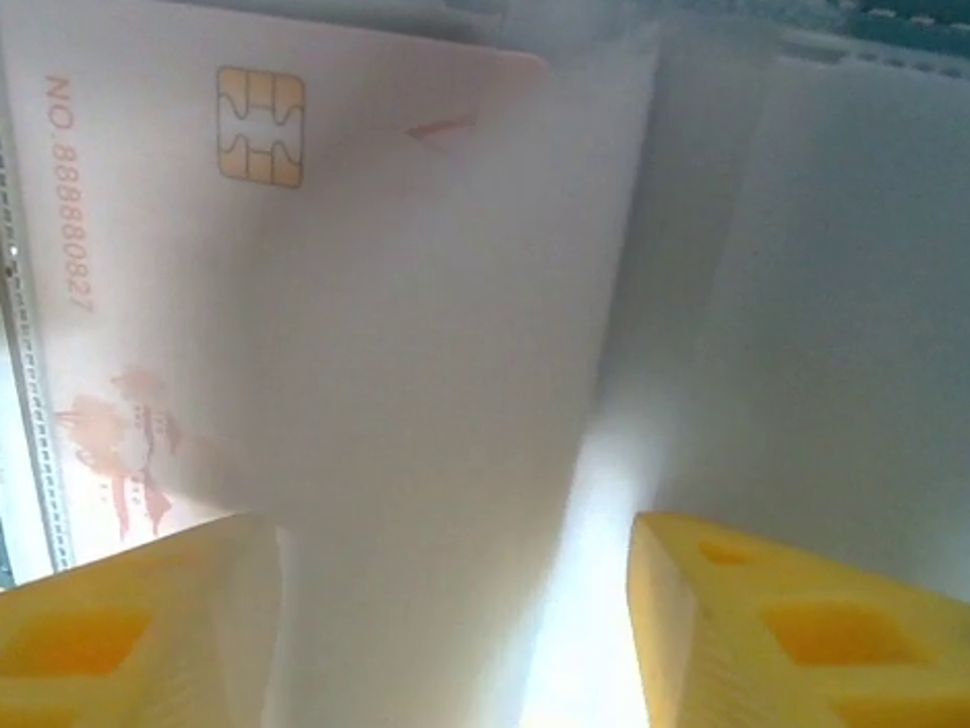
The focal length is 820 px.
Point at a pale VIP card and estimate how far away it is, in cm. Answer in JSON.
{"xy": [323, 247], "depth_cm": 8.5}
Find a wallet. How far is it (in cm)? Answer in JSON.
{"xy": [443, 240], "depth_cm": 8.3}
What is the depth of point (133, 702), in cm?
5.6
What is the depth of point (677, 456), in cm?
9.2
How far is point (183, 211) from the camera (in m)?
0.085
